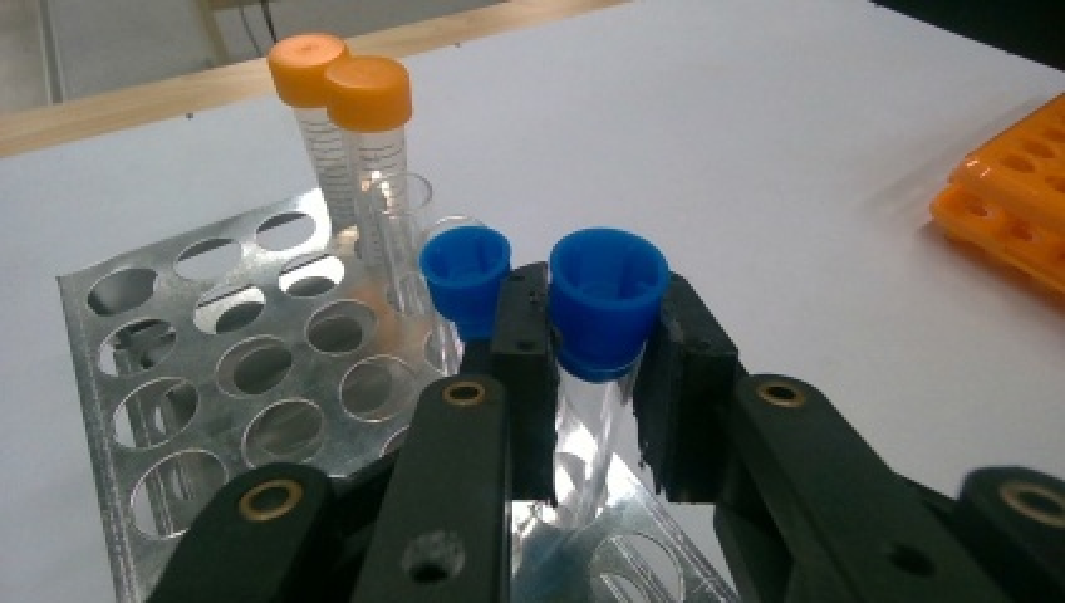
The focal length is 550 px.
> Which way, left or right in the camera view, would the blue cap seen at (609, 267) need to slide to close the horizontal gap with the orange-capped tube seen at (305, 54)?
left
> To push the orange-capped tube away from the blue cap seen at (609, 267), should I put my hand on the left or right side of the orange-capped tube, as seen from the camera?
right
> If the gripper always grabs whichever remaining object is closest to the camera, would it grab the orange-capped tube earlier than the blue cap seen at (609, 267)?
no
